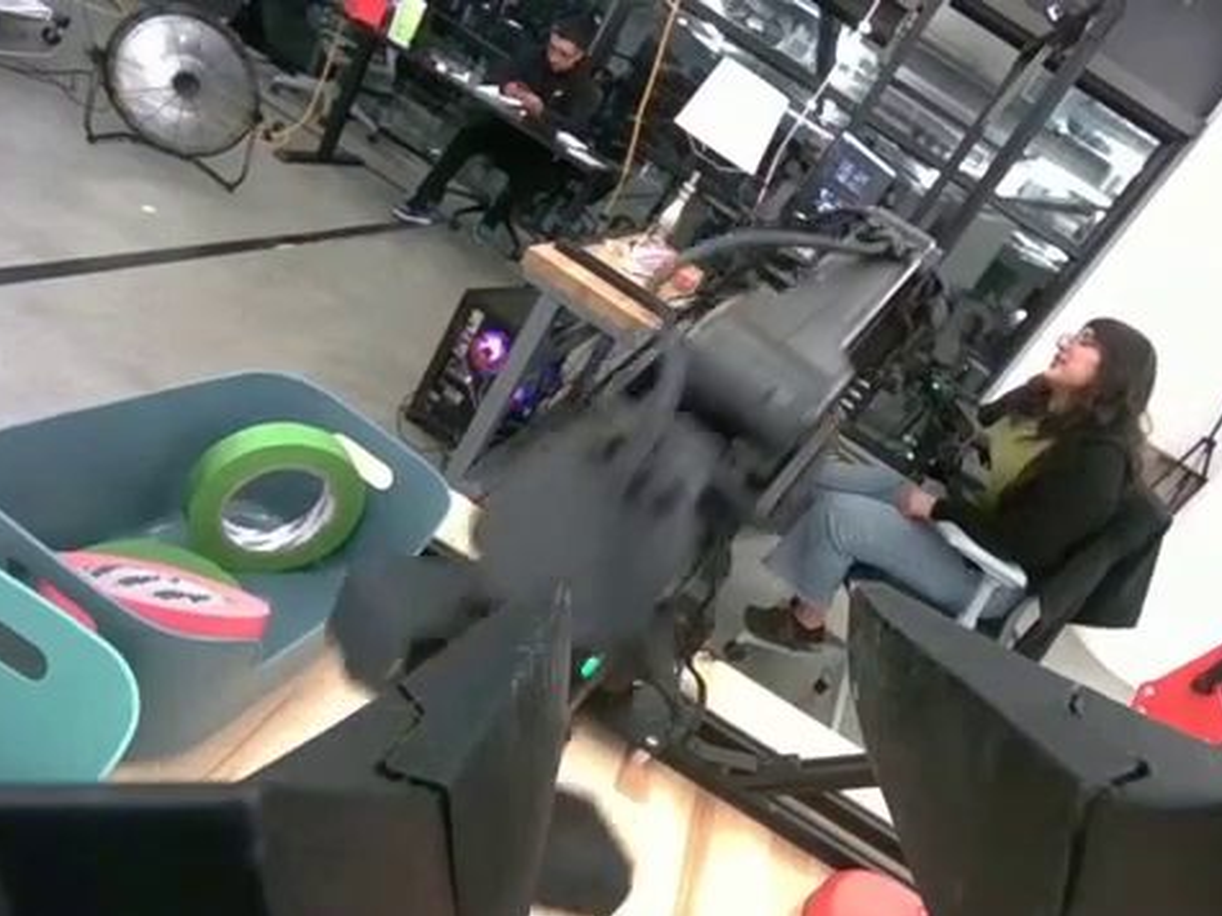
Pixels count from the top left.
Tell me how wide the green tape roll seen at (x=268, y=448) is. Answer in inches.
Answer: 4.6
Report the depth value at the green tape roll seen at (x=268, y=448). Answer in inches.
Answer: 21.9
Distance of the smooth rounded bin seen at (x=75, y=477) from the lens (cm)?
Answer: 50.3
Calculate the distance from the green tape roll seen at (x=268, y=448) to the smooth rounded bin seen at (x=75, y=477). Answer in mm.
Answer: 111
